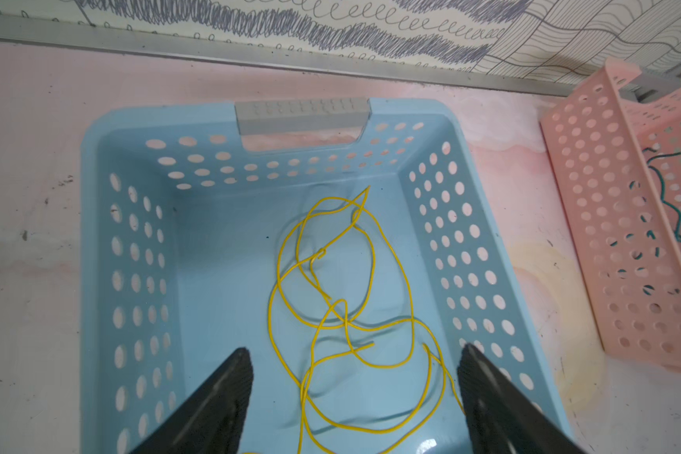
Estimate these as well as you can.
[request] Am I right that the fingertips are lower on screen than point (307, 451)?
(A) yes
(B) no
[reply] (B)
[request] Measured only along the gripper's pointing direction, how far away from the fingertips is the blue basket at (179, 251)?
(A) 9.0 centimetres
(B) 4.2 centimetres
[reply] (A)
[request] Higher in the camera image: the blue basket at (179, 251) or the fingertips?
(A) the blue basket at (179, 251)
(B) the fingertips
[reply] (A)
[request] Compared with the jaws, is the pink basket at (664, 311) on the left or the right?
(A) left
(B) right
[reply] (B)
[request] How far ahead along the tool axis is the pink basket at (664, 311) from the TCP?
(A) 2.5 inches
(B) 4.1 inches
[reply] (B)
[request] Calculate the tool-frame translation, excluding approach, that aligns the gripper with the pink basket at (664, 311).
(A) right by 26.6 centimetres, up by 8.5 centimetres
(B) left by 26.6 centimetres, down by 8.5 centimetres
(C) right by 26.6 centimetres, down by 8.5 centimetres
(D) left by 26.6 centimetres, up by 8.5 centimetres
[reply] (C)
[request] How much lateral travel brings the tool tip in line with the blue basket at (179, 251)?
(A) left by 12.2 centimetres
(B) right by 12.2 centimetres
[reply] (A)
